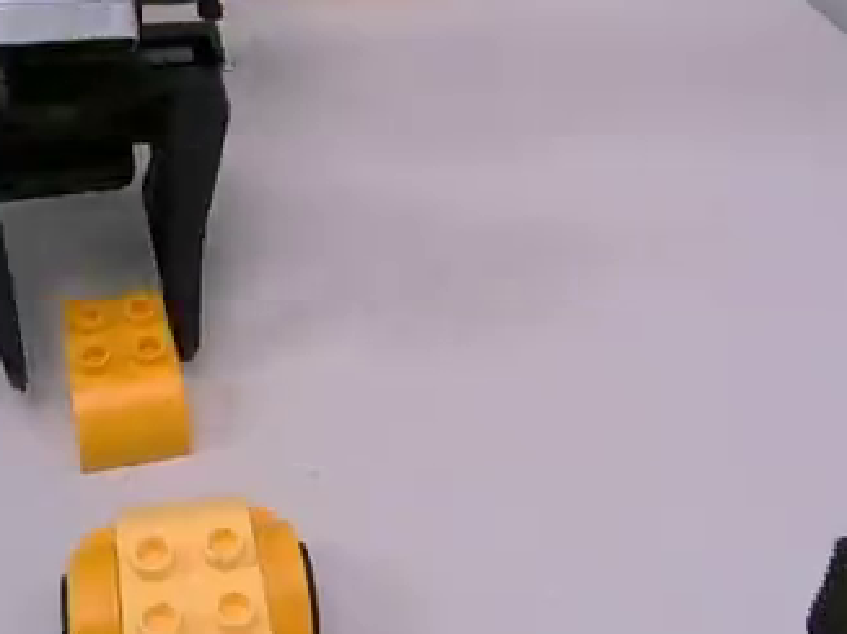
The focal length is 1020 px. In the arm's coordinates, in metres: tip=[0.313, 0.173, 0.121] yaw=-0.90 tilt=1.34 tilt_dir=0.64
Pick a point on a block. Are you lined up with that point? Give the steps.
Block: at (130, 410)
Spot straight below the gripper: below the image
Offset right in the image ≈ -0.045 m
Offset up in the image ≈ 0.140 m
Image right, in the arm's axes = (cos(yaw), sin(yaw)) = (cos(-0.90), sin(-0.90)) = (0.622, -0.783)
Image up, in the arm's axes = (-sin(yaw), cos(yaw)) = (0.783, 0.622)
Move = offset right * image right + offset up * image up = -0.045 * (0.622, -0.783) + 0.140 * (0.783, 0.622) = (0.082, 0.122) m
New position = tip + move = (0.313, 0.173) + (0.082, 0.122) = (0.395, 0.295) m
Distance to move = sqrt(0.082^2 + 0.122^2) = 0.147 m
Lined up (within 0.02 m)? 0.147 >= 0.02, so no
